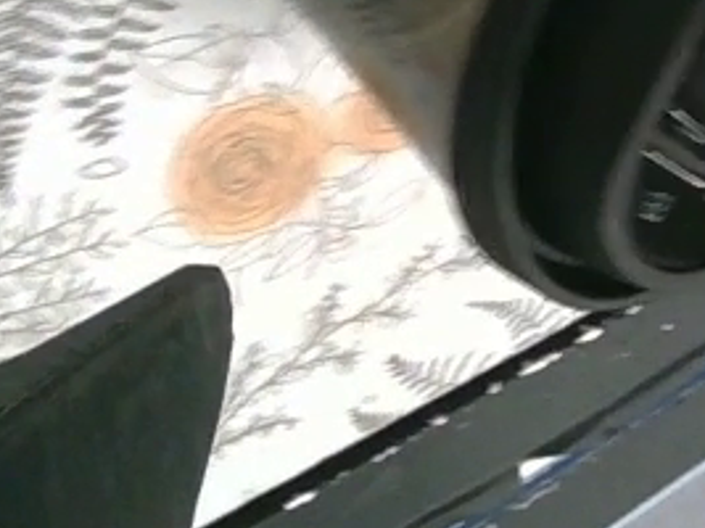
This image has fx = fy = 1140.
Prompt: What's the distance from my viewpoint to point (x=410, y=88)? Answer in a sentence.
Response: In this image, the depth of point (x=410, y=88) is roughly 0.195 m.

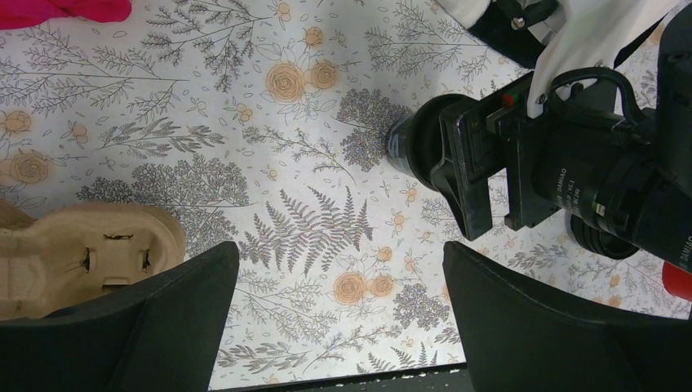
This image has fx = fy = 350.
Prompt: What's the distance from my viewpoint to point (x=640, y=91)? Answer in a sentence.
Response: In this image, the depth of point (x=640, y=91) is roughly 0.503 m.

